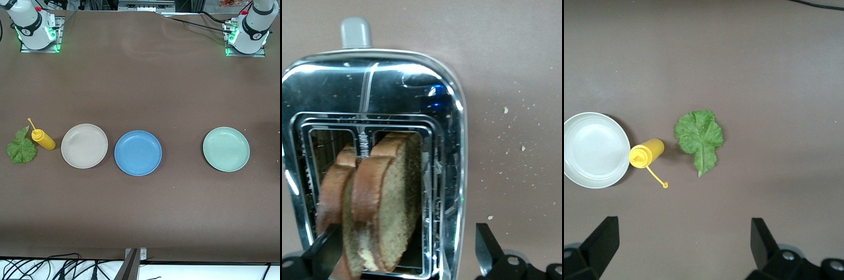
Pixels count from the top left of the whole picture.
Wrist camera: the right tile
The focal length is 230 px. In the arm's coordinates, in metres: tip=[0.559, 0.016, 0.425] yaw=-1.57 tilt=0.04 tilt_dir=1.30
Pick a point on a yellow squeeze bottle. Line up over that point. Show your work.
Yellow squeeze bottle: at (646, 154)
Where the gripper would land: (703, 148)
Offset right in the picture ≈ -0.108 m
Offset up in the picture ≈ 0.005 m, after correcting for the viewing angle (in raw pixels, the point is below the landing spot)
Picture right, in the arm's axes = (cos(yaw), sin(yaw)) = (cos(-1.57), sin(-1.57)) = (0.001, -1.000)
Picture up, in the arm's axes = (-sin(yaw), cos(yaw)) = (1.000, 0.001)
Move = offset right × picture right + offset up × picture up = -0.108 × (0.001, -1.000) + 0.005 × (1.000, 0.001) = (0.005, 0.108) m
Goal = tip + move = (0.559, 0.016) + (0.005, 0.108) = (0.564, 0.124) m
Distance to move = √(0.005² + 0.108²) = 0.108 m
Lined up before the move (within 0.02 m)? 0.108 ≥ 0.02, so no
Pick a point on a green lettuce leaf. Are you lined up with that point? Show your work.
Green lettuce leaf: at (699, 139)
Where the gripper would land: (703, 148)
Offset right in the picture ≈ -0.010 m
Offset up in the picture ≈ 0.022 m
Picture right, in the arm's axes = (cos(yaw), sin(yaw)) = (cos(-1.57), sin(-1.57)) = (0.001, -1.000)
Picture up, in the arm's axes = (-sin(yaw), cos(yaw)) = (1.000, 0.001)
Move = offset right × picture right + offset up × picture up = -0.010 × (0.001, -1.000) + 0.022 × (1.000, 0.001) = (0.022, 0.010) m
Goal = tip + move = (0.559, 0.016) + (0.022, 0.010) = (0.581, 0.026) m
Distance to move = √(0.022² + 0.010²) = 0.024 m
Lined up (within 0.02 m)? 0.024 ≥ 0.02, so no
